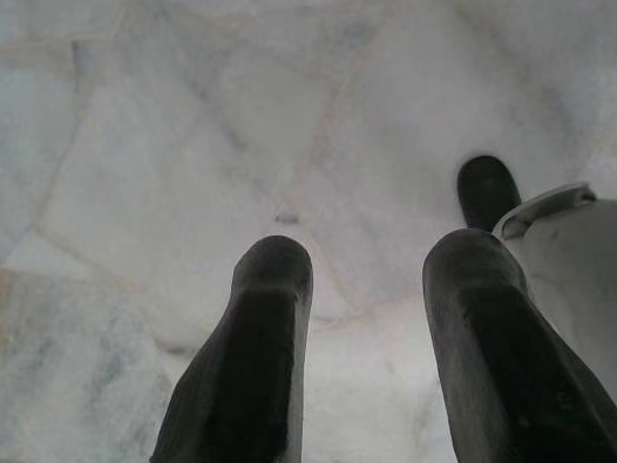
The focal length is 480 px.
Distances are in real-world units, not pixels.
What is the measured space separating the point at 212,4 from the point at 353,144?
24.7 centimetres

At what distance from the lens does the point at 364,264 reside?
611 mm

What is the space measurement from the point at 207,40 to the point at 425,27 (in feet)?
0.880

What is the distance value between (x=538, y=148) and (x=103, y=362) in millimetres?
645

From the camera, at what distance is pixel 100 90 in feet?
2.153

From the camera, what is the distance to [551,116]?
1.802ft

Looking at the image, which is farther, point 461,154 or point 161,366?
point 161,366

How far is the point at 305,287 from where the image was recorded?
91 mm

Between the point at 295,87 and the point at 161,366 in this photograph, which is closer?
the point at 295,87

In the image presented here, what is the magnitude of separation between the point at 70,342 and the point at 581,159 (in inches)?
28.21

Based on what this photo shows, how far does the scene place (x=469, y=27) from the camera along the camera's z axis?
556 mm

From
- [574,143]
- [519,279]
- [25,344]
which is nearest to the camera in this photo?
[519,279]

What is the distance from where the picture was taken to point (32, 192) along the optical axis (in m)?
0.695

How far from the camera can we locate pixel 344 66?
1.929ft

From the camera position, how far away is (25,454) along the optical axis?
74.5 cm

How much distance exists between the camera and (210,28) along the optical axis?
2.024 feet

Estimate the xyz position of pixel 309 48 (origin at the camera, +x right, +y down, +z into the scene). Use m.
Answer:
(0.002, -0.221, 0.594)

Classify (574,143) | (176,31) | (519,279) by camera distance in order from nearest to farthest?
(519,279) → (574,143) → (176,31)

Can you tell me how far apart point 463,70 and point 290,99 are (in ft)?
0.687

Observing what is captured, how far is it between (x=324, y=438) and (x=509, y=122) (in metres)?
0.471

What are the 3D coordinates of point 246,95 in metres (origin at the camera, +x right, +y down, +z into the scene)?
(-0.076, -0.169, 0.616)

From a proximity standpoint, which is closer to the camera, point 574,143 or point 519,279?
point 519,279

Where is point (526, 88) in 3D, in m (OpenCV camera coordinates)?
(0.252, -0.165, 0.551)
